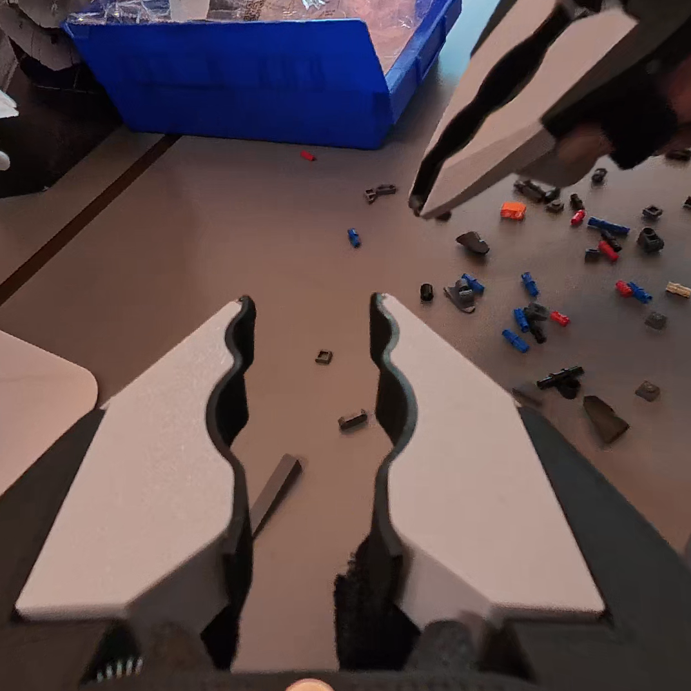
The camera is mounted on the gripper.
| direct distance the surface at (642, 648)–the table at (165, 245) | 15.4 inches |
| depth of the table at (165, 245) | 15.4 inches |
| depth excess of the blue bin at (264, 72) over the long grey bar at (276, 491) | 6.1 inches |
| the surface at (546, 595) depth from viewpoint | 2.5 inches |
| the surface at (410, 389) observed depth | 3.9 inches |
